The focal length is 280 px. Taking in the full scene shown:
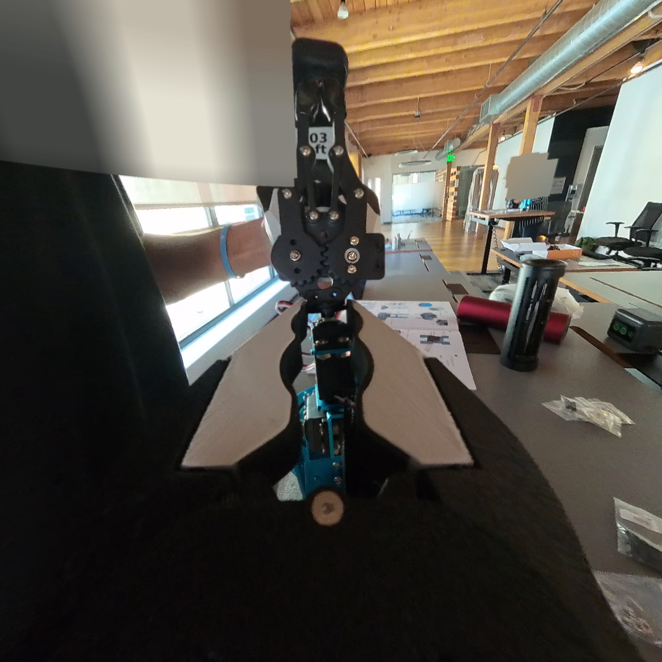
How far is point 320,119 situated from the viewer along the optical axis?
0.387 feet

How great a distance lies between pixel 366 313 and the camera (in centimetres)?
11.9

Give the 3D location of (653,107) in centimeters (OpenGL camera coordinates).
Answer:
(505.4, 349.9, -434.7)

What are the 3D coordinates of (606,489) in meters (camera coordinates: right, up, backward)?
(0.282, -0.162, -0.284)

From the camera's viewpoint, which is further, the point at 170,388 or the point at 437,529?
the point at 170,388

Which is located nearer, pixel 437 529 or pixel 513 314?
pixel 437 529

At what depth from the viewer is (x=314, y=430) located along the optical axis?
0.137m

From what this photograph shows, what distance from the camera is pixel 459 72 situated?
187.11 inches

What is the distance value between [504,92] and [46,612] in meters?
7.298

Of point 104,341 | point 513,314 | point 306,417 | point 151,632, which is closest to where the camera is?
point 151,632

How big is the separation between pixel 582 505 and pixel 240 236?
460mm

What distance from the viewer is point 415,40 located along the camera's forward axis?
3722 mm

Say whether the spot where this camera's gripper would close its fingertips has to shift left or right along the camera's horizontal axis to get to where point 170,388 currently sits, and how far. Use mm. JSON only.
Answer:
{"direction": "left", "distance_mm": 171}

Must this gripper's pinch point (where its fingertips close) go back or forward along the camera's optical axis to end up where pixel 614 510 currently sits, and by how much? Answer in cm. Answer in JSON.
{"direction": "forward", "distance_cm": 11.3}

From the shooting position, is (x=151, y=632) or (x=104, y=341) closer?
(x=151, y=632)

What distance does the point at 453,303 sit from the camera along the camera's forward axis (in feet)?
2.572

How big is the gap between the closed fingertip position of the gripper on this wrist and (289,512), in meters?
0.113

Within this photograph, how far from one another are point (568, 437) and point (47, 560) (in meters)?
0.498

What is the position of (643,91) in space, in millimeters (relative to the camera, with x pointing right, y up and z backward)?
(5075, 3886, -4514)

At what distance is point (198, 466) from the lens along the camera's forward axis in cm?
6.3

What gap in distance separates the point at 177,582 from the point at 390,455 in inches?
1.80

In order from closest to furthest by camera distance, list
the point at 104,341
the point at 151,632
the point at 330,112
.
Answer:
the point at 151,632, the point at 330,112, the point at 104,341

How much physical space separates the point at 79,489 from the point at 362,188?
26.2 centimetres

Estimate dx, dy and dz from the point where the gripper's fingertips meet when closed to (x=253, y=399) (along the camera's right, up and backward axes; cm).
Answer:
(-2.1, -3.5, 7.4)

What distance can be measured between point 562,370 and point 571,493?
10.16 inches

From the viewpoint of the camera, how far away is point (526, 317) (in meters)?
0.442

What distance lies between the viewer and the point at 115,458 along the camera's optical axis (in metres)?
0.221
